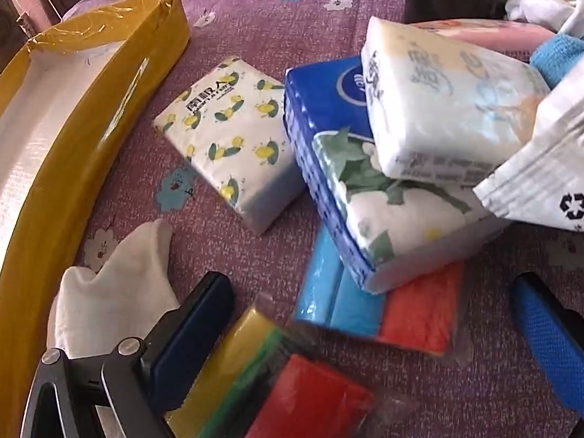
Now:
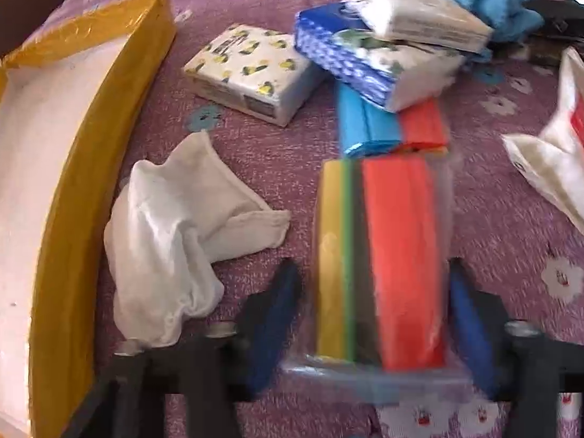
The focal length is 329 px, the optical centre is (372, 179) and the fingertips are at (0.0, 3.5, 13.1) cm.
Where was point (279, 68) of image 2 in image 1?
[253, 158]
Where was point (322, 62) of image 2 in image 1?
[301, 166]
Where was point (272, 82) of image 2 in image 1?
[239, 182]
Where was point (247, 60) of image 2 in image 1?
[220, 131]
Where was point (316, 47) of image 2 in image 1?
[297, 139]
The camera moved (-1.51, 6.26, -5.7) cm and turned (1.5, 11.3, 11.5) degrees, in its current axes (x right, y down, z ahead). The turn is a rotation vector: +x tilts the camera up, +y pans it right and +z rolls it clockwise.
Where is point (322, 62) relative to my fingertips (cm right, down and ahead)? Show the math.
In image 1: (301, 166)
Lens distortion: small
With the camera's turn undone = (301, 166) rotated by (-1.5, -11.3, -11.5) degrees = (229, 196)
Parallax in y = 196 - 62 = 134 px
Pixels from centre = 196 - 179 = 17 px
Depth = (focal length * move down - pixels from centre * move ahead) / parallax = (329 * 6.26 - 17 * (-5.7)) / 134 = (2059.54 - (-96.9)) / 134 = 2156.44 / 134 = 16.1 cm
Right of the camera: about -2.6 cm
Down from the camera: about -6.1 cm
Offset = (right, down, depth) - fingertips = (-2.6, -6.1, 16.1) - (0.0, 3.5, 13.1) = (-2.6, -9.6, 3.0) cm
Between the fingers? no
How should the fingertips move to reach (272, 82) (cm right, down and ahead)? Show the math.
In image 1: (239, 182)
Lens distortion: small
With the camera's turn undone = (239, 182) rotated by (-1.5, -11.3, -11.5) degrees = (161, 228)
Parallax in y = 228 - 82 = 146 px
Pixels from centre = 228 - 179 = 49 px
Depth = (focal length * move down - pixels from centre * move ahead) / parallax = (329 * 6.26 - 49 * (-5.7)) / 146 = (2059.54 - (-279.3)) / 146 = 2338.84 / 146 = 16.0 cm
Right of the camera: about -5.2 cm
Down from the camera: about -5.0 cm
Offset = (right, down, depth) - fingertips = (-5.2, -5.0, 16.0) - (0.0, 3.5, 13.1) = (-5.2, -8.5, 2.9) cm
Between the fingers? no
